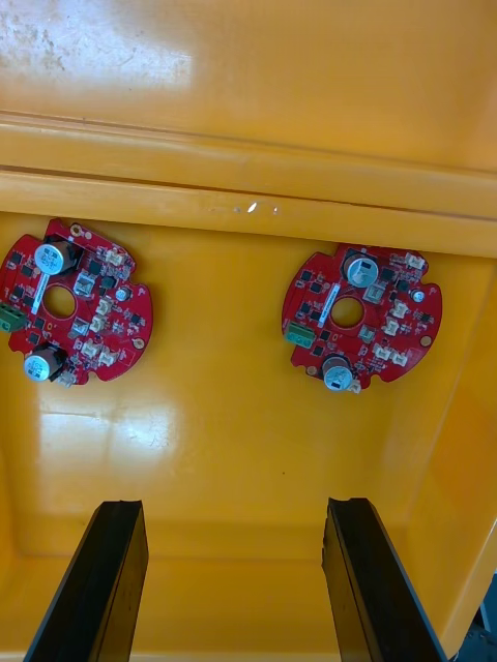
Which has the larger distance to the camera, the yellow bin or the round red circuit board at (x=398, y=321)?

the round red circuit board

Find the real distance, not the image one, between the green terminal block at (x=295, y=334) and the round red circuit board at (x=398, y=321). Roughly is fine.

0.06 meters

From where this photo was taken, how far away is the green terminal block at (x=295, y=334)? Roughly is fine.

0.23 meters

